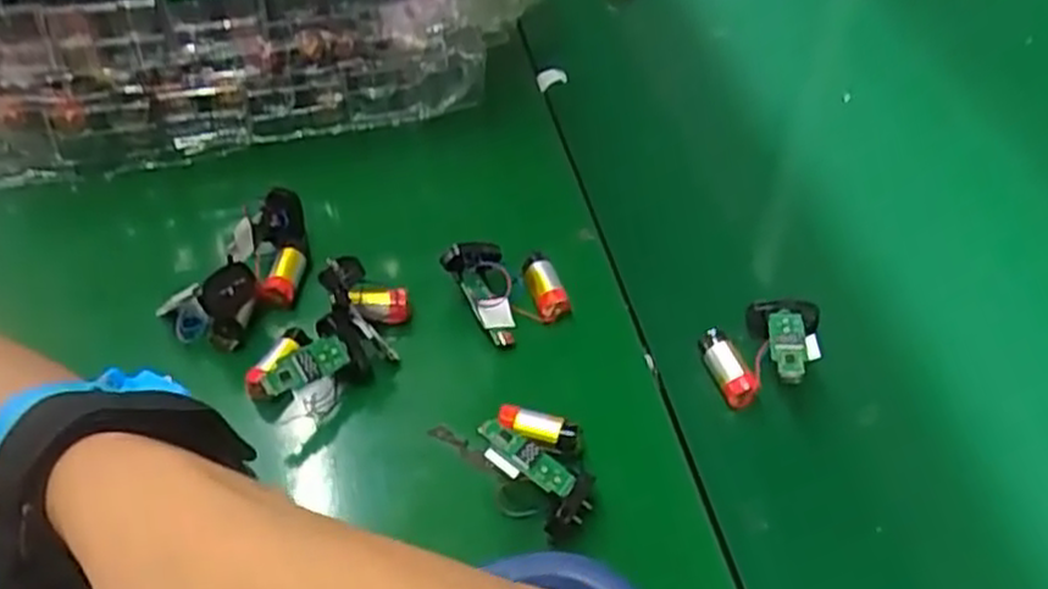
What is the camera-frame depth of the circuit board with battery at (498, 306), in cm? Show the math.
Edges: (451, 245), (514, 345)
Physical size parallel to the image plane ≈ 5.8 cm
Size in pixels = sqrt((514 - 451)^2 + (345 - 245)^2) = 118 px
Focal length ≈ 850 px
Distance = focal length * physical size / size in pixels = 850 * 5.8 / 118 = 41.8 cm
